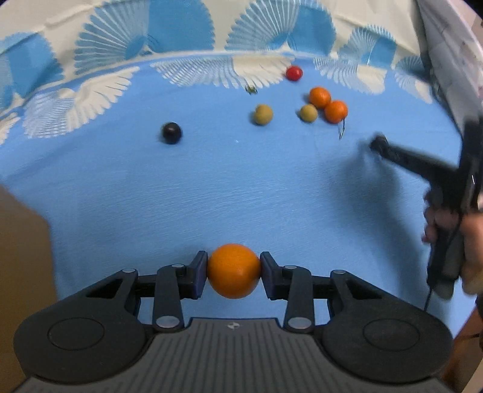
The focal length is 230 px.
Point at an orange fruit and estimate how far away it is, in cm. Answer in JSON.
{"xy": [234, 271], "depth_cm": 12.2}
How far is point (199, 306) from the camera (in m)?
0.18
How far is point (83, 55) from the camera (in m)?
0.27
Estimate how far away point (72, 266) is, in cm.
18.3
